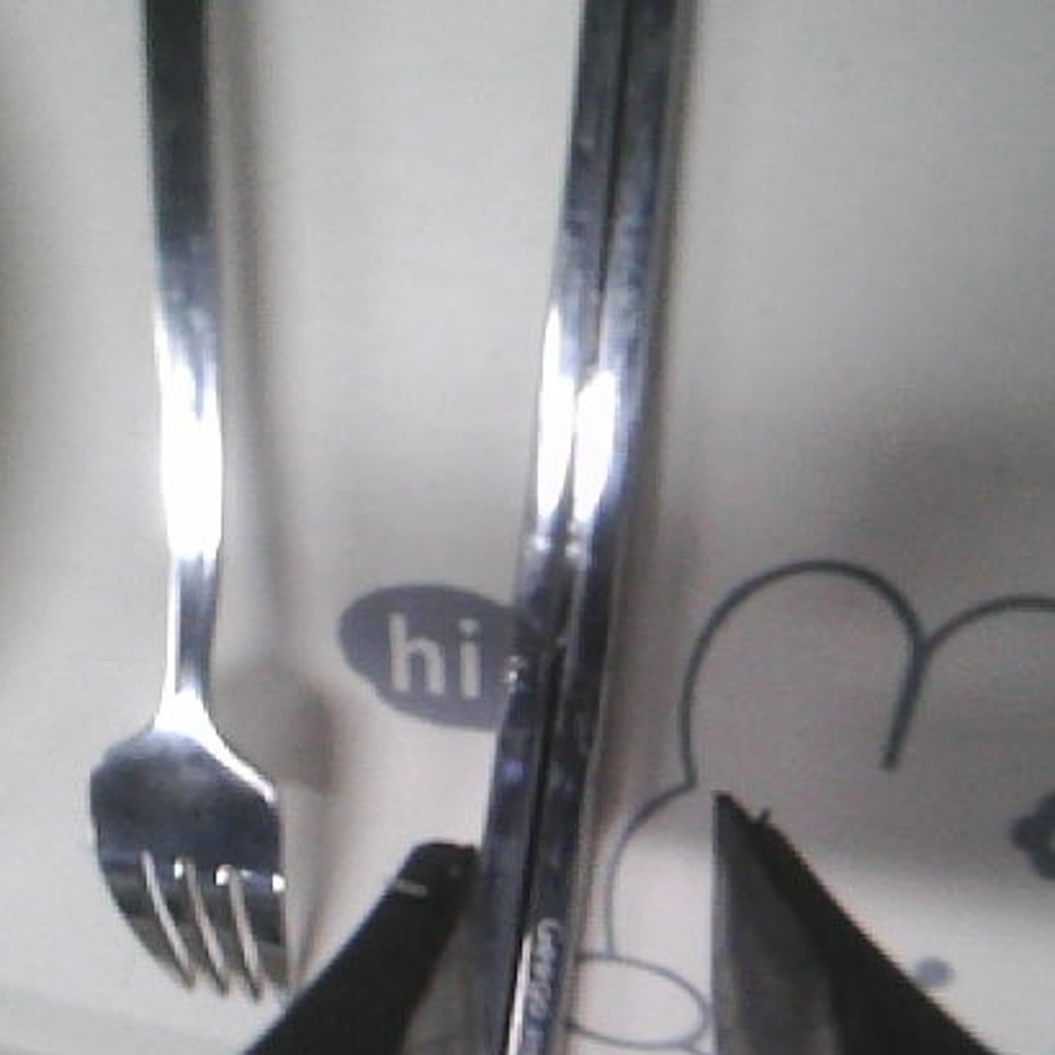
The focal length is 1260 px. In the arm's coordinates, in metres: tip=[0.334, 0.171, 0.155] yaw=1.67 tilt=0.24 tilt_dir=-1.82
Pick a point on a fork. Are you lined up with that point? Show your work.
Fork: at (189, 834)
Going straight down, the gripper lands at: (673, 776)
Offset right in the picture ≈ -0.054 m
Offset up in the picture ≈ -0.004 m
Picture right, in the arm's axes = (cos(yaw), sin(yaw)) = (cos(1.67), sin(1.67)) = (-0.099, 0.995)
Picture up, in the arm's axes = (-sin(yaw), cos(yaw)) = (-0.995, -0.099)
Move = offset right * picture right + offset up * picture up = -0.054 * (-0.099, 0.995) + (-0.004) * (-0.995, -0.099) = (0.009, -0.053) m
New position = tip + move = (0.334, 0.171) + (0.009, -0.053) = (0.343, 0.118) m
Length of the move = sqrt(0.009^2 + (-0.053)^2) = 0.054 m
Lined up (within 0.02 m)? 0.054 >= 0.02, so no
